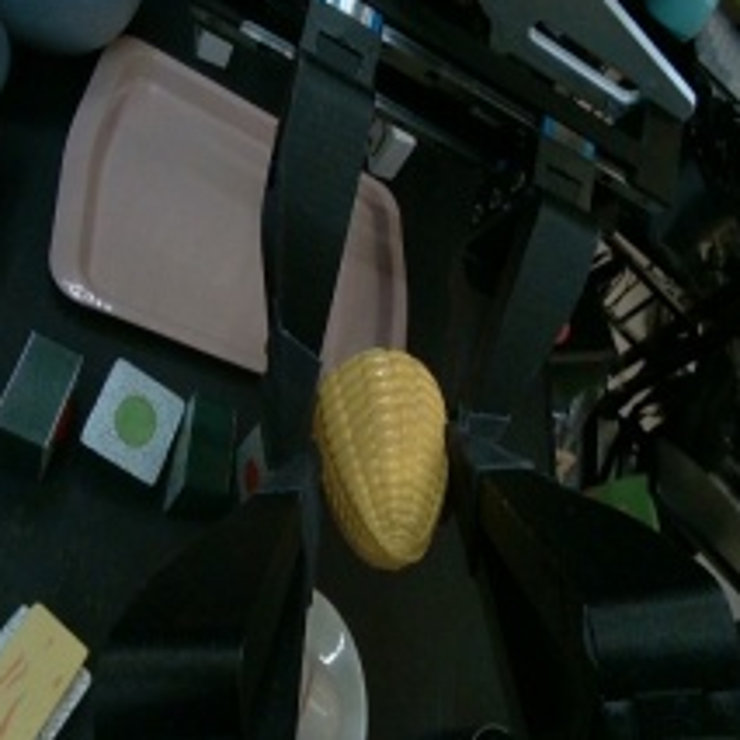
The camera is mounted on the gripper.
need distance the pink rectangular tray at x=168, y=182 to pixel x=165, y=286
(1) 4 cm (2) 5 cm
(2)

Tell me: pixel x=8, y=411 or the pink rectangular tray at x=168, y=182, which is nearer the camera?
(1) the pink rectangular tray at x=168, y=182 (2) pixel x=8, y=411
(2)

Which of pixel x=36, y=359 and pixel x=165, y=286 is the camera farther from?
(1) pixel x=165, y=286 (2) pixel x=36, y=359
(1)

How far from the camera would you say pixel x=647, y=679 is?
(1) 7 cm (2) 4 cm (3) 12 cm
(1)

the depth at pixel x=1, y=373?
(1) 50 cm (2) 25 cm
(2)

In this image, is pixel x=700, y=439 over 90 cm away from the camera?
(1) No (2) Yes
(2)

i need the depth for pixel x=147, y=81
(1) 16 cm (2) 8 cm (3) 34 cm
(3)

